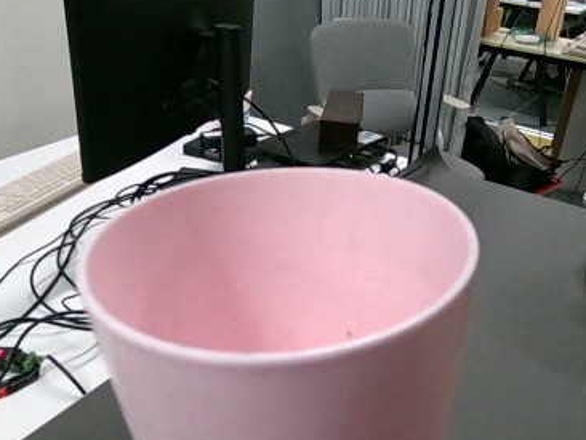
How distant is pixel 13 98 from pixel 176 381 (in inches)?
103.82

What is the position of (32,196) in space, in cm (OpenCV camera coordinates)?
(-46.9, -4.1, 117.1)

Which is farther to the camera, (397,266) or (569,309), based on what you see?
(569,309)

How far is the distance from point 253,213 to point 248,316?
1.01 inches

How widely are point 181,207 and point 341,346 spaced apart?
0.064m

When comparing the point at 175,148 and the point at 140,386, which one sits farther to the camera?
the point at 175,148

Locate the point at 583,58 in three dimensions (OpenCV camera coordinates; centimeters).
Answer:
(113.1, -62.9, 238.3)

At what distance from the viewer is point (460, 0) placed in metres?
1.303

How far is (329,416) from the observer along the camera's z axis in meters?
0.086

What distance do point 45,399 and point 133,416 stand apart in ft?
2.317

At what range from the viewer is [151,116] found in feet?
3.258

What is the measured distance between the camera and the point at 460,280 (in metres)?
0.097

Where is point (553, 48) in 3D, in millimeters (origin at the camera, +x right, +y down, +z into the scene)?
(1044, -686, 2472)

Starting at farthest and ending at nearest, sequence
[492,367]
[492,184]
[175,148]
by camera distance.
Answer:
[175,148] → [492,184] → [492,367]

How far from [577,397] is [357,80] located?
5.754 ft

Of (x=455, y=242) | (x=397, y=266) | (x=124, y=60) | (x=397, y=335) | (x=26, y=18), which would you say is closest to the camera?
(x=397, y=335)

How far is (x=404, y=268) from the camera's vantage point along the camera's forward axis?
0.141 m

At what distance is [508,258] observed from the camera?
1035 mm

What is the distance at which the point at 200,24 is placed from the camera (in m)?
1.057

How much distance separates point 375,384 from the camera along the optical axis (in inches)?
3.38

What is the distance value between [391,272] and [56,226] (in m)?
1.051

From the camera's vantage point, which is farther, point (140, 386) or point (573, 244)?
point (573, 244)

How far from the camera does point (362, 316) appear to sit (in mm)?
151
